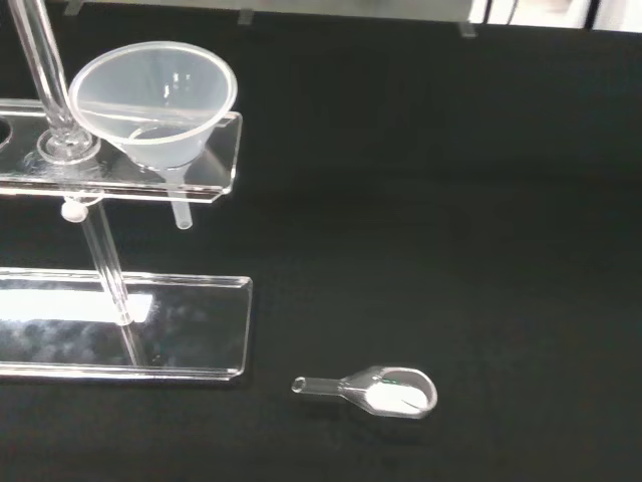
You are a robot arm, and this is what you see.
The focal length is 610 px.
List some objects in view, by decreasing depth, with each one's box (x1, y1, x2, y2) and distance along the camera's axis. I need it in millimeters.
clear acrylic funnel stand: [0, 0, 252, 381], 494 mm
clear glass scoop: [292, 367, 437, 419], 459 mm
translucent plastic funnel: [69, 41, 237, 184], 367 mm

